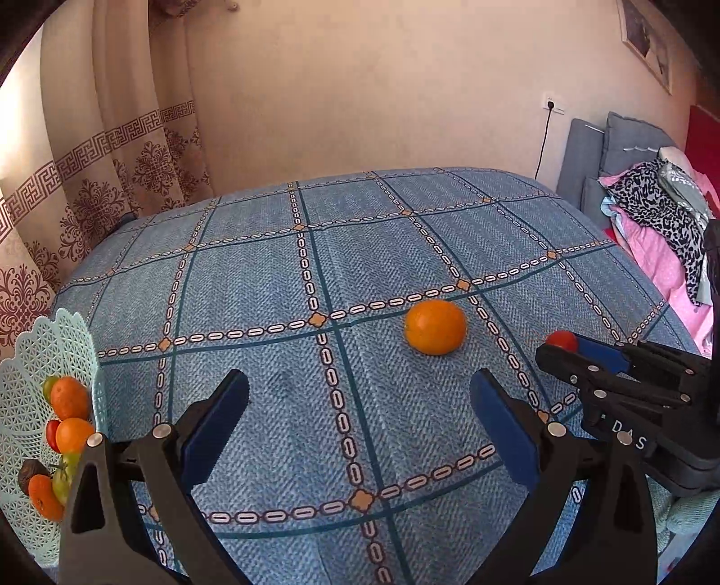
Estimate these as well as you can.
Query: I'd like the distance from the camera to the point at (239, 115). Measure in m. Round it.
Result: Roughly 0.75 m
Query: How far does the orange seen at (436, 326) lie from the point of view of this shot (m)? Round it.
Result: Roughly 0.17 m
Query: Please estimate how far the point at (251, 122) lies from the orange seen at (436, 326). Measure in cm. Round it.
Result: Roughly 96 cm
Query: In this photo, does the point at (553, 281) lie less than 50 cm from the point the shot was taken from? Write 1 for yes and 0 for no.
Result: 1
